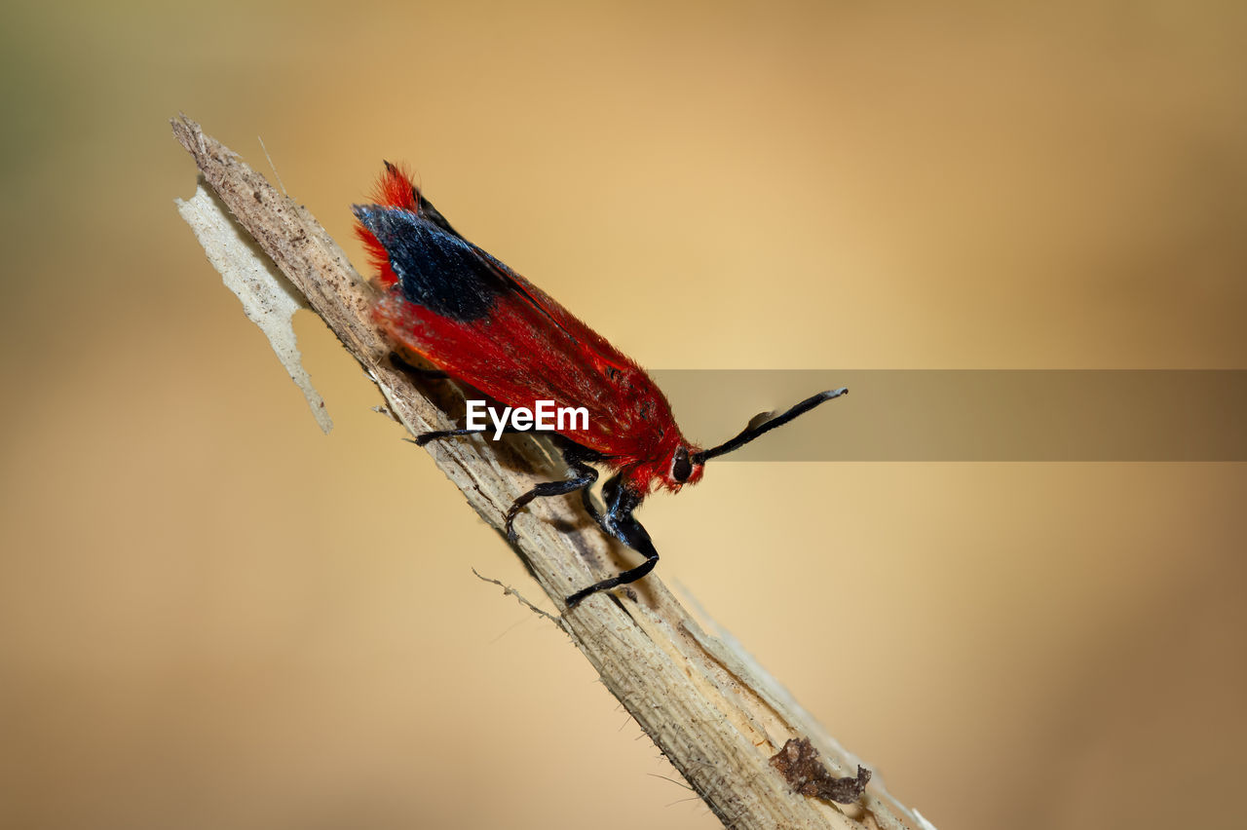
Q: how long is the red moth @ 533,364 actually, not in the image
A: 14 mm
